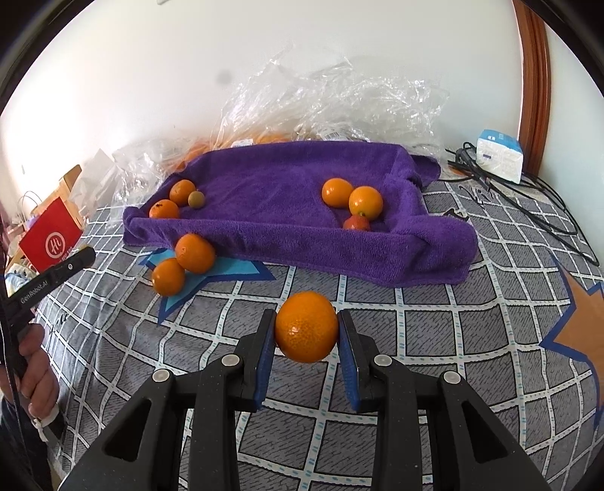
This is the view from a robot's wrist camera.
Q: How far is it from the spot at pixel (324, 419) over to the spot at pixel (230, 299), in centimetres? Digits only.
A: 11.4
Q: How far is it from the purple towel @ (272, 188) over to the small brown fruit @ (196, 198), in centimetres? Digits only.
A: 10.1
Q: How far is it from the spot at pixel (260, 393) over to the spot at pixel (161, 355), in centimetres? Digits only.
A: 12.7
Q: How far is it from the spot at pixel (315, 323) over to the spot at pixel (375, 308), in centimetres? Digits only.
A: 7.2
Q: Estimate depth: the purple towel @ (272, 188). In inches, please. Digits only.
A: 11.3
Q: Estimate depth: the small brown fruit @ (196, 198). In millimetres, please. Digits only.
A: 272
